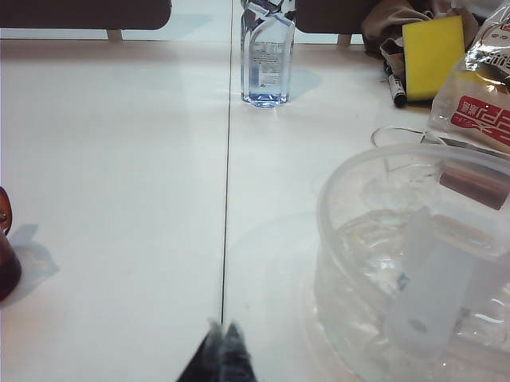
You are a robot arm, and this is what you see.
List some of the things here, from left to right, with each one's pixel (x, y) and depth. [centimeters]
1. brown glossy mug: [10, 268]; 23.1 cm
2. clear plastic bottle: [268, 28]; 39.4 cm
3. brown cloth: [382, 27]; 55.0 cm
4. black marker: [398, 94]; 45.9 cm
5. yellow sponge: [432, 48]; 45.1 cm
6. clear plastic snack bag: [472, 106]; 34.4 cm

